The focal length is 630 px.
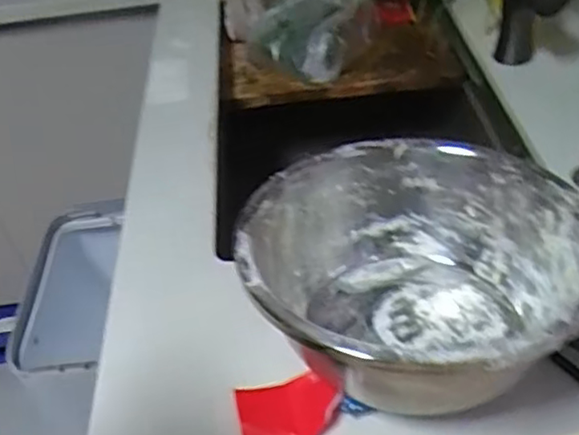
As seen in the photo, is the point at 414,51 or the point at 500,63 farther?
the point at 414,51

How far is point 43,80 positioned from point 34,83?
21 mm

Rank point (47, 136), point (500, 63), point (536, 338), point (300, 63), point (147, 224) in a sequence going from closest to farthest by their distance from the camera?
point (536, 338)
point (147, 224)
point (500, 63)
point (300, 63)
point (47, 136)

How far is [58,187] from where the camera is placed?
151.1 cm

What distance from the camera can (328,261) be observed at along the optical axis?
0.55 meters

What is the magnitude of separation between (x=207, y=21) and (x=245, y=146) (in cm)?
26.2

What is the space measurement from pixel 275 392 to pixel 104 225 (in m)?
0.41

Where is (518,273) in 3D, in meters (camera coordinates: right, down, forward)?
(0.190, 0.046, 0.522)

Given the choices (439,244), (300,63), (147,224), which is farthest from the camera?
(300,63)

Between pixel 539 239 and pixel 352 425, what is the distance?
0.680 ft

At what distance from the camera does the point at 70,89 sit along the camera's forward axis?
1.25m

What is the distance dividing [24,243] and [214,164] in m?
1.14

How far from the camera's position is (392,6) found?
0.99 m

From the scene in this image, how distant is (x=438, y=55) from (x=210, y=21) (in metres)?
0.38

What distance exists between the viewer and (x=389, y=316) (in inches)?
20.23

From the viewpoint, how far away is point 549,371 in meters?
0.47

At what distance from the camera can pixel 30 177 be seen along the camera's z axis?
4.878 ft

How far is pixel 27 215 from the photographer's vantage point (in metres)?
1.59

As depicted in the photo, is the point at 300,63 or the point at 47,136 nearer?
the point at 300,63

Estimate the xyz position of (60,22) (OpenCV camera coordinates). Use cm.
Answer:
(-40.8, -34.7, 113.7)

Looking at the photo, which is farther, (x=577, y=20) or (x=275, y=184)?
(x=577, y=20)

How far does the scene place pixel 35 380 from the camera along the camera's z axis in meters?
0.62

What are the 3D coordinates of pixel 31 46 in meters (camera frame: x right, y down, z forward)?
(-0.469, -0.311, 1.160)
